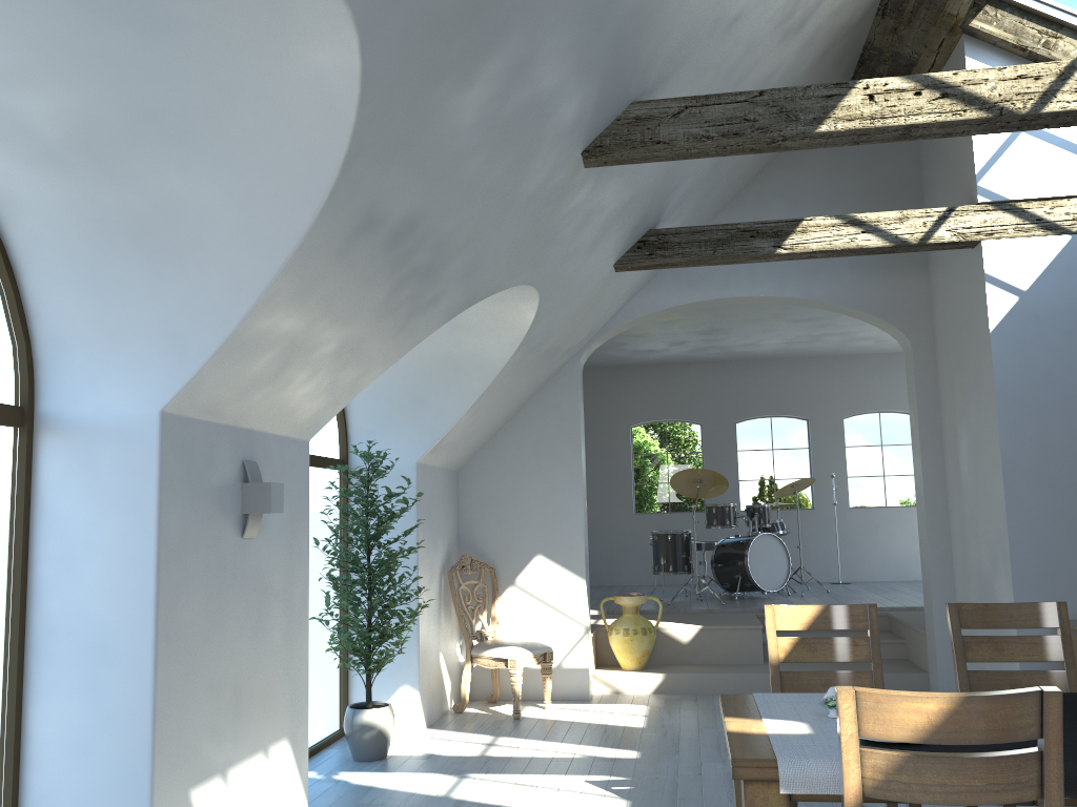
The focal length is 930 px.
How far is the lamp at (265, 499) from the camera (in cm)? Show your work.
Edge pixels: (254, 461), (254, 538)
Actual span ~ 32.6 cm
Apparent span = 538 - 461 = 77 px
Distance = focal length * actual span / apparent span = 930 * 32.6 / 77 = 393.7 cm
